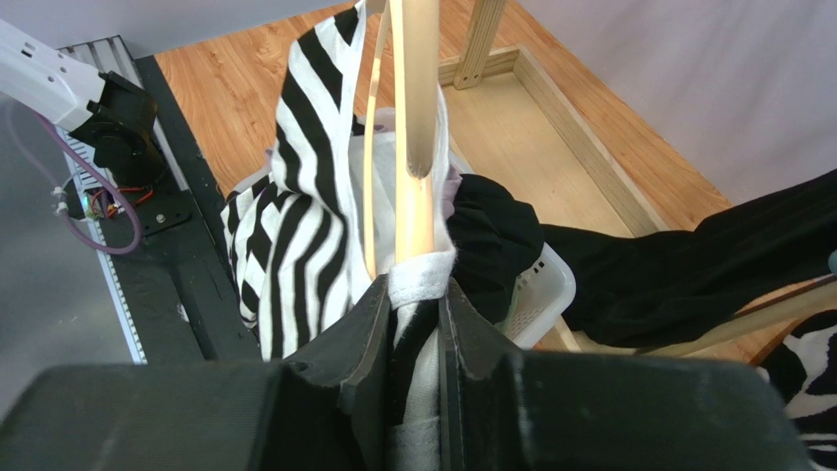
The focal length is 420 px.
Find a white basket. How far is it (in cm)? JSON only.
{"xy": [545, 285], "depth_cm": 47.8}
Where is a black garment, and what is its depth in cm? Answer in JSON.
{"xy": [492, 223], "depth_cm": 49.4}
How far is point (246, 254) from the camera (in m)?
0.399
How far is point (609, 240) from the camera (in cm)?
58.9
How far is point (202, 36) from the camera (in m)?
0.782
